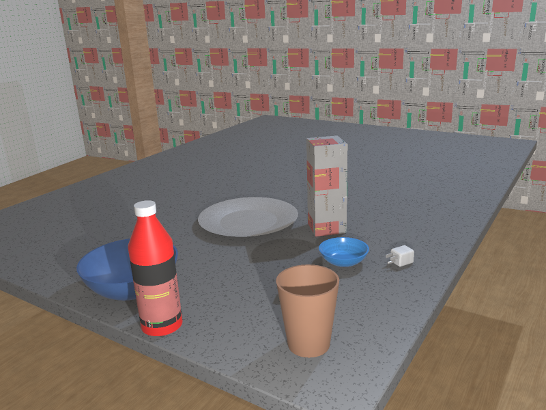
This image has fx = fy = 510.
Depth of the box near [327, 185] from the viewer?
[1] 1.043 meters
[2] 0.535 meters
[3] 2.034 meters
[1] 1.043 meters
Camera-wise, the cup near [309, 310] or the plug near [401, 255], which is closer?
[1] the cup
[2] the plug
[1] the cup
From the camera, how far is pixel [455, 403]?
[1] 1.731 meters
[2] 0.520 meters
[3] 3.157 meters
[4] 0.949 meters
[1] 1.731 meters
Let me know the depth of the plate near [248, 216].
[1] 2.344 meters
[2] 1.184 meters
[2] 1.184 meters
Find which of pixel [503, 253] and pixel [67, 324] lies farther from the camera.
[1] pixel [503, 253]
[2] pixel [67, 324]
[1] pixel [503, 253]
